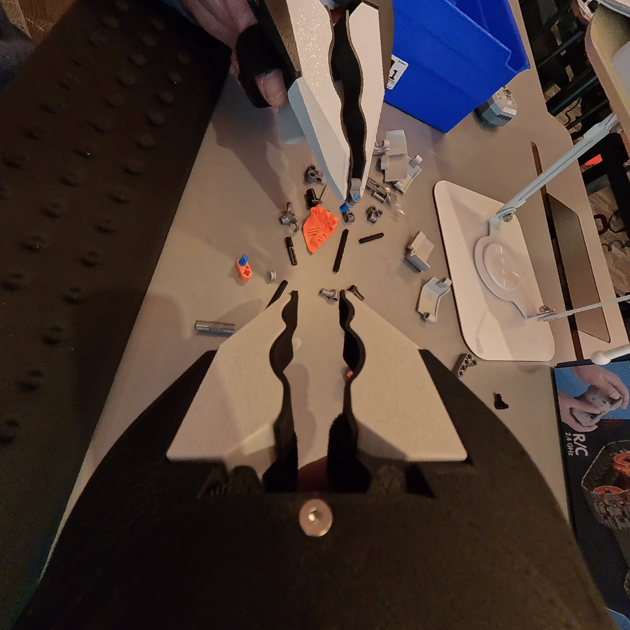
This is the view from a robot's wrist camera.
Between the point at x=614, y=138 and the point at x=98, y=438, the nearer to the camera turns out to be the point at x=98, y=438.
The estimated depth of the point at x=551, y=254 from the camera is 0.432 metres.
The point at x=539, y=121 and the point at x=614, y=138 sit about 1.923 metres from each other.
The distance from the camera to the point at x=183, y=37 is 0.227 metres.
